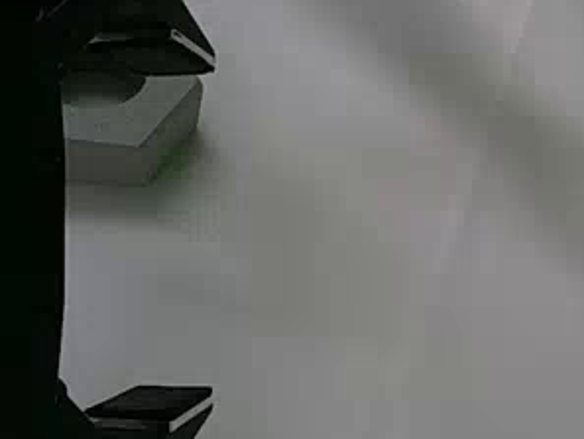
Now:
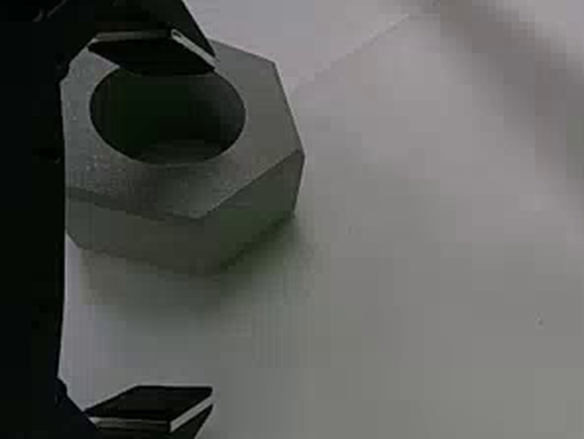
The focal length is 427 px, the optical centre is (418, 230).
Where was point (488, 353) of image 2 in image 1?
[362, 213]
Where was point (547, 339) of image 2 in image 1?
[403, 198]
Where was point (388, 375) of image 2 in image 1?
[292, 237]
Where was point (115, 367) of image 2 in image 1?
[85, 262]
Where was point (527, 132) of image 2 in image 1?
[377, 31]
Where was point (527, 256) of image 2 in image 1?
[385, 139]
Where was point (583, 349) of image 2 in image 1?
[428, 201]
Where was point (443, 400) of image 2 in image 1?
[334, 248]
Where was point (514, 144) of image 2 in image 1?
[367, 44]
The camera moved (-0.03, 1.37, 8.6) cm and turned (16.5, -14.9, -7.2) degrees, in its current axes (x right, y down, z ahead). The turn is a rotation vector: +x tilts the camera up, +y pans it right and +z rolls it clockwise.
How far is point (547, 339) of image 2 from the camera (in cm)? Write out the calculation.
Same point in image 1: (403, 198)
Lens distortion: small
With the camera's turn undone = (403, 198) rotated by (-16.5, 14.9, 7.2) degrees = (513, 329)
Parallax in x = 513 - 547 = -34 px
Pixels from centre = 513 - 418 = 95 px
Depth = (focal length * move right - pixels from centre * move ahead) / parallax = (427 * (-0.03) - 95 * 8.6) / (-34) = (-12.81 - 817) / (-34) = -829.81 / (-34) = 24.4 cm
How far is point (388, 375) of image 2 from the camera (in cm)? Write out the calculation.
Same point in image 1: (292, 237)
Lens distortion: small
With the camera's turn undone = (292, 237) rotated by (-16.5, 14.9, 7.2) degrees = (396, 352)
Parallax in y = 352 - 375 = -23 px
Pixels from centre = 352 - 230 = 122 px
Depth = (focal length * move down - pixels from centre * move ahead) / parallax = (427 * 1.37 - 122 * 8.6) / (-23) = (584.99 - 1049.2) / (-23) = -464.21 / (-23) = 20.2 cm
